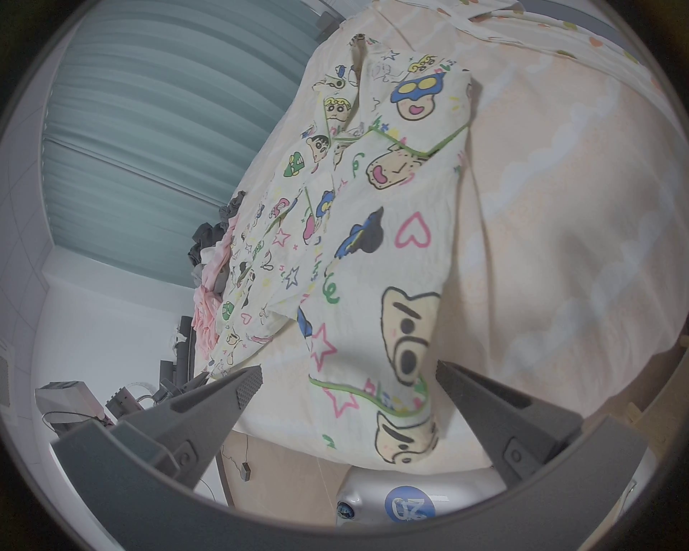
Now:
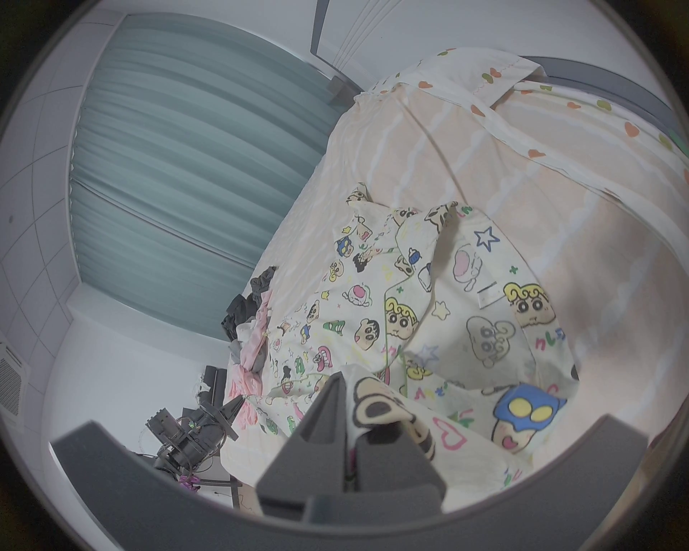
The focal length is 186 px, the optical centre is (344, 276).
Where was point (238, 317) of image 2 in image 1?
[204, 243]
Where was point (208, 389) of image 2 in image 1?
[184, 339]
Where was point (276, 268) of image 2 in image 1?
[245, 193]
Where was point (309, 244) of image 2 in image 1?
[278, 155]
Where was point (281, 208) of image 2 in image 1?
[258, 143]
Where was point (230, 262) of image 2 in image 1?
[203, 203]
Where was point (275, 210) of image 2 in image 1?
[252, 146]
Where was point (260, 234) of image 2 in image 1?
[237, 172]
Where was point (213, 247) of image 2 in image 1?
[185, 188]
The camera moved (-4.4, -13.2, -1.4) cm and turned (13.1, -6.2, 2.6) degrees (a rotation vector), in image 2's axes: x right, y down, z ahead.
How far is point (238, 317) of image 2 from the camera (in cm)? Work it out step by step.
Same point in image 1: (204, 243)
Lens distortion: too large to triangulate
Estimated depth ≈ 73.2 cm
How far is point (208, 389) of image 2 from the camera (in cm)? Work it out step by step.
Same point in image 1: (184, 339)
Lens distortion: too large to triangulate
Estimated depth ≈ 184.0 cm
